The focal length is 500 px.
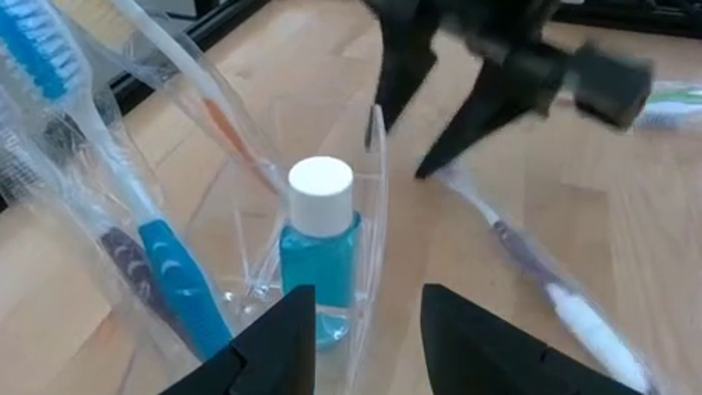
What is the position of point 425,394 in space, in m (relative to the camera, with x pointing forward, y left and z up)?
(0.210, -0.032, -0.084)

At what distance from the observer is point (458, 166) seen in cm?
33.4

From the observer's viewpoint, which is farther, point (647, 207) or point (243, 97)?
point (243, 97)

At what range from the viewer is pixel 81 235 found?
12.7 centimetres

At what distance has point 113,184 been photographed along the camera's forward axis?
0.12m

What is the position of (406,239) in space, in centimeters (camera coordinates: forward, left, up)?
(28.1, -3.0, -2.4)

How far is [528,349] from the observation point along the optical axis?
75 millimetres

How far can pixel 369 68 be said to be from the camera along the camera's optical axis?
1.445 feet

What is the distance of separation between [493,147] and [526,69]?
110 millimetres

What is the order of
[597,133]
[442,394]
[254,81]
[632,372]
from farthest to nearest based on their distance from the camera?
[254,81] → [597,133] → [632,372] → [442,394]

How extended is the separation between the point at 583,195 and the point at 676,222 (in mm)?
51

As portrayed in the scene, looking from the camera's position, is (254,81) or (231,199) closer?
(231,199)

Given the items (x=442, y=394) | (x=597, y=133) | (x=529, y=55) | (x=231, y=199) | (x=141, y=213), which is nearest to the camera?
(x=442, y=394)

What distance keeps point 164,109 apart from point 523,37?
0.27 meters

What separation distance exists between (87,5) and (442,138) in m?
0.19

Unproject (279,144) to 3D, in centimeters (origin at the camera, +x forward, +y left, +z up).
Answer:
(34.9, 5.1, 3.7)

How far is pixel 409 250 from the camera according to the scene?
0.900 ft

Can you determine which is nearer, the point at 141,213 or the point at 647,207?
the point at 141,213

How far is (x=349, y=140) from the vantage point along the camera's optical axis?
35.6 centimetres

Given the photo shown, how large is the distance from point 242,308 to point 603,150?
0.27 metres

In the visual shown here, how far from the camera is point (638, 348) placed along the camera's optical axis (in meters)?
0.23

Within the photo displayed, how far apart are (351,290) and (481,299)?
0.09 metres

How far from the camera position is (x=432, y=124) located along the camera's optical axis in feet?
1.22
